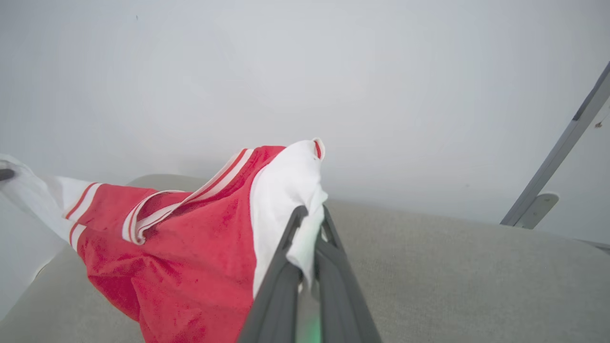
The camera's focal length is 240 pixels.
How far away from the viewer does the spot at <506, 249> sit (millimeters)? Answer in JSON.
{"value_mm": 371}
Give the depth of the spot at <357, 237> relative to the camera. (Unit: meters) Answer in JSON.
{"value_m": 0.416}
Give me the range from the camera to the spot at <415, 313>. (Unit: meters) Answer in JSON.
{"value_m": 0.316}
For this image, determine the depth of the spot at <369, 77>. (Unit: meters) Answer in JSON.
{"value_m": 0.414}
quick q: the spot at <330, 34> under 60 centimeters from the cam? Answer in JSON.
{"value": true}
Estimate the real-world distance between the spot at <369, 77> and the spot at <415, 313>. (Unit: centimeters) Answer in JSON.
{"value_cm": 37.2}
